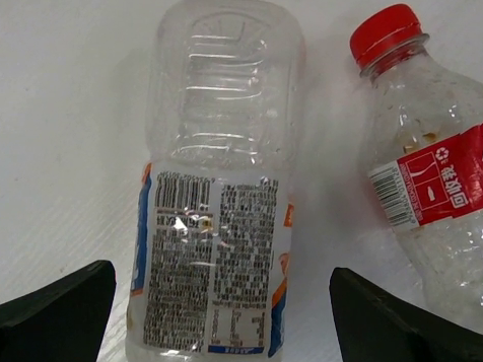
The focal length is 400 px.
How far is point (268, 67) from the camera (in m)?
0.155
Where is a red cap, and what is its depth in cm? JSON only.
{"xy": [395, 24], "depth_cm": 17.1}
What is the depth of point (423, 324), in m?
0.090
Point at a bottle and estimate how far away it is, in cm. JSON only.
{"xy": [450, 168], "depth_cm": 15.7}
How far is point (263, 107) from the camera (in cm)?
15.4
